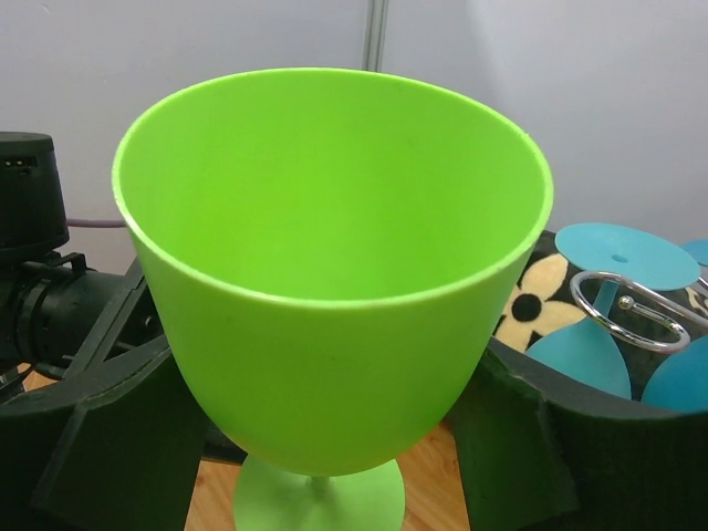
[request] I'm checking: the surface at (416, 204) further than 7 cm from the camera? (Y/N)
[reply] Y.
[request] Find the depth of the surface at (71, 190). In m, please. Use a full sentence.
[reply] In this image, the depth of the surface at (71, 190) is roughly 0.650 m.
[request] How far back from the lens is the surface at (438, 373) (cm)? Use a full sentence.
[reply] Seen from the camera, the surface at (438, 373) lies at a depth of 7.5 cm.
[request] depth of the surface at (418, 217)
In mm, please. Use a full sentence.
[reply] Relative to the camera, the surface at (418, 217) sits at a depth of 122 mm.
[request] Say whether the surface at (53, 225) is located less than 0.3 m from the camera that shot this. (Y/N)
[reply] Y.
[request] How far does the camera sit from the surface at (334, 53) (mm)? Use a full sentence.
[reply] From the lens, the surface at (334, 53) is about 882 mm away.
